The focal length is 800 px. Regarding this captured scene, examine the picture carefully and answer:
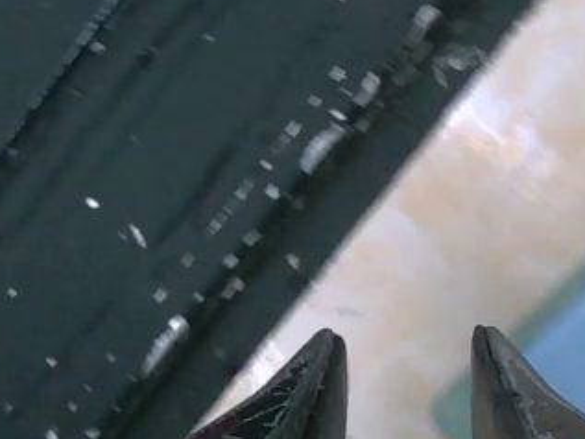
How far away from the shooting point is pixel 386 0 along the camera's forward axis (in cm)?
19.5

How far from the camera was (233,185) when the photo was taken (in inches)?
8.00

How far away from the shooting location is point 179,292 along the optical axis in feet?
0.678

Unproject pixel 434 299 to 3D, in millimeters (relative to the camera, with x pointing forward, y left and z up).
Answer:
(196, -36, -20)

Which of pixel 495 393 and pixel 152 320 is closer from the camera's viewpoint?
pixel 495 393

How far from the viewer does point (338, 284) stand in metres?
0.201

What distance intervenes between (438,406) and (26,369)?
0.104m

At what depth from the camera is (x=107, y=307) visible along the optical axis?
210mm

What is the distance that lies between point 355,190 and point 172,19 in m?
0.061

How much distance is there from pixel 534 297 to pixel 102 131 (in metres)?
0.115

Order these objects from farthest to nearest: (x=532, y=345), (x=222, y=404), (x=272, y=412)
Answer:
1. (x=222, y=404)
2. (x=532, y=345)
3. (x=272, y=412)

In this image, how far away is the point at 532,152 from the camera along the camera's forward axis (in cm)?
19.0

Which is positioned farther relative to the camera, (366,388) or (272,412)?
(366,388)

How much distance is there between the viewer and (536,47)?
0.190 meters

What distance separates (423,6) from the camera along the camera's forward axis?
19.3 cm

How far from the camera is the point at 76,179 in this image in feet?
0.689

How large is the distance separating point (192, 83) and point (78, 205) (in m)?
0.042

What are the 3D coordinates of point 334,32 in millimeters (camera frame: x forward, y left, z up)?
(197, -11, 46)

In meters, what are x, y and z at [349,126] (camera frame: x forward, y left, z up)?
(0.199, -0.015, 0.023)

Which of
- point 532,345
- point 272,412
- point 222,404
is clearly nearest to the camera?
point 272,412

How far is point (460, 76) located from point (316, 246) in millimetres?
55
